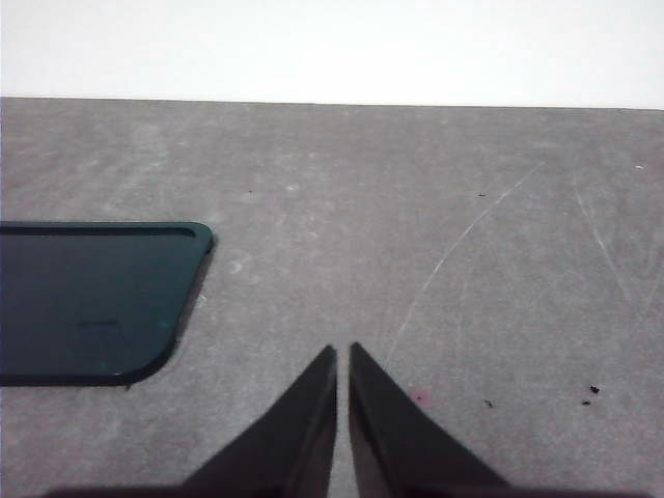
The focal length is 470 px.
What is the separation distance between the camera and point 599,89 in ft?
2.23

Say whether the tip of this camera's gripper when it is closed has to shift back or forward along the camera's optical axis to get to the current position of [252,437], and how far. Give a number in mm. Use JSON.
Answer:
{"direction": "back", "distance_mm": 45}

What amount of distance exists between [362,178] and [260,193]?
0.11 metres

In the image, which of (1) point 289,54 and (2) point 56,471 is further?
(1) point 289,54

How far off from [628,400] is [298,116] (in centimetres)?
51.4

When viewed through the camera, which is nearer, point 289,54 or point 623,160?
point 623,160

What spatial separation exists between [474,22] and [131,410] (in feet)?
2.04

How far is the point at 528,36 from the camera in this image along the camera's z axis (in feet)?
2.11

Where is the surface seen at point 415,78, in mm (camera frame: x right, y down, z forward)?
(108, -243, 673)

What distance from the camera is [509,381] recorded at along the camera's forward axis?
264mm

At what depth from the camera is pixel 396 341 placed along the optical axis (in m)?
0.29

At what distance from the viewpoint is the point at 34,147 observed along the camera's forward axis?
0.53 meters

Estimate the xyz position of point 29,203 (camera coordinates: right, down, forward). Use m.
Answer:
(-0.278, -0.039, 0.420)

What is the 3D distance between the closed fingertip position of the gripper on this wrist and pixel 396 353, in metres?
0.16

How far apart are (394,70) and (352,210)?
13.02 inches

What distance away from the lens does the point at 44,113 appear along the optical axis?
62.7 cm

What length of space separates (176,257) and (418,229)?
19.7 cm

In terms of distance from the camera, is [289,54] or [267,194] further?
[289,54]

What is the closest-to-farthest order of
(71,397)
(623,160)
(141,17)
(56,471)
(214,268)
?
(56,471), (71,397), (214,268), (623,160), (141,17)

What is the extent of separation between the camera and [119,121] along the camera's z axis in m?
0.60

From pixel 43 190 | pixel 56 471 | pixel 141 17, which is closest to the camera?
pixel 56 471

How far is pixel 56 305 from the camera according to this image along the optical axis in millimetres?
304

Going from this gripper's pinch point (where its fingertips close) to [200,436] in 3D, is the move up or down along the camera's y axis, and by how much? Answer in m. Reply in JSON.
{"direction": "down", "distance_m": 0.063}

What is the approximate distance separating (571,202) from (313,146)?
282mm

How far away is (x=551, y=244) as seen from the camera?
38.5 centimetres

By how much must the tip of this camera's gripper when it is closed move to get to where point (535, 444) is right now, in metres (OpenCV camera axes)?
(0.095, 0.067, 0.108)

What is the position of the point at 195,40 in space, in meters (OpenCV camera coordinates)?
(-0.200, -0.285, 0.648)
